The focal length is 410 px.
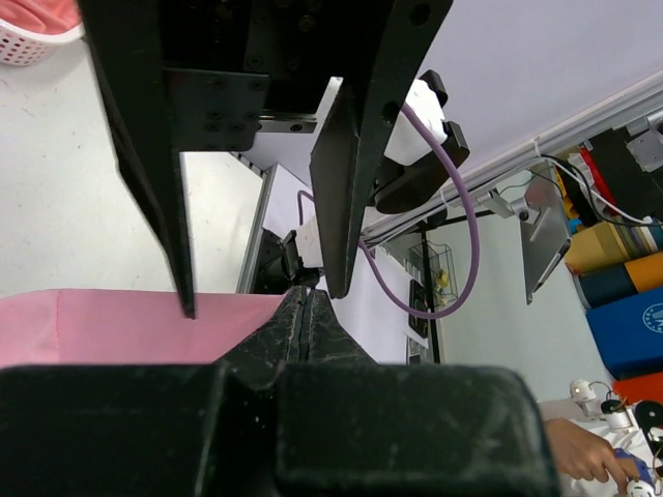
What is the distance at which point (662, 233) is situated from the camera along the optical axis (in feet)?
6.906

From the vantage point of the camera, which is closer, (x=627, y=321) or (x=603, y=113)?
(x=603, y=113)

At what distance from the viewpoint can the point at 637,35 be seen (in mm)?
634

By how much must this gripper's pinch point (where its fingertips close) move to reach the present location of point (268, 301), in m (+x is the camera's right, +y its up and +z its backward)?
(-0.018, -0.004, -0.022)

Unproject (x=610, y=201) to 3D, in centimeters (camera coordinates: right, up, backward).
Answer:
(56.7, 10.1, -79.5)

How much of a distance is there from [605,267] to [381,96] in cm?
258.4

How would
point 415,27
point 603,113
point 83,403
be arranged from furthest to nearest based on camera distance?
point 603,113 > point 415,27 > point 83,403

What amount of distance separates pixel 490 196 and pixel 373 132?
2.666 ft

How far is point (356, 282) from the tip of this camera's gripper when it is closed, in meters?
0.813

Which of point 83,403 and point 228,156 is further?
point 228,156

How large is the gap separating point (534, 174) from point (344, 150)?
1028mm

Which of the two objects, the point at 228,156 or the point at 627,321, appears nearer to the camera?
the point at 228,156

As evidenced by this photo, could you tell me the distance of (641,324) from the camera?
1.938 m

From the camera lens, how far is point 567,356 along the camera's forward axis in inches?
81.85

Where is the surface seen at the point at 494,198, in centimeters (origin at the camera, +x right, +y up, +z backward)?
(39.3, 12.4, -93.1)

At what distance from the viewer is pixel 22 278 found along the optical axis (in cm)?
45.1

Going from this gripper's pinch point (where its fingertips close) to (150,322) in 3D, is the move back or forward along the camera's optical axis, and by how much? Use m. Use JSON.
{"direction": "forward", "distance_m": 0.030}

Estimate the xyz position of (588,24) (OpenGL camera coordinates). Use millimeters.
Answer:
(411, 354, -624)

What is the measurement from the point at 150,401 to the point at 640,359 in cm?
241.5

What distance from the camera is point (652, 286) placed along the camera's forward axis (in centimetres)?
201.9

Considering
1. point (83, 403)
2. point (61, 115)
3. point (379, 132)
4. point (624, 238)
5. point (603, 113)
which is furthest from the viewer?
point (624, 238)

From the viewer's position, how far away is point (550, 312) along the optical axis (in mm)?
2232

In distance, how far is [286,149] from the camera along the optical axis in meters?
0.869

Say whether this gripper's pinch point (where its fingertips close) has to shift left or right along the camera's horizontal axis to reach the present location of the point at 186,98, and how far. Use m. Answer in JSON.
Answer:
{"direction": "left", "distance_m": 0.048}

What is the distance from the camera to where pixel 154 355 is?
0.180 m

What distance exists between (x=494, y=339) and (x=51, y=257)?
92.43 inches
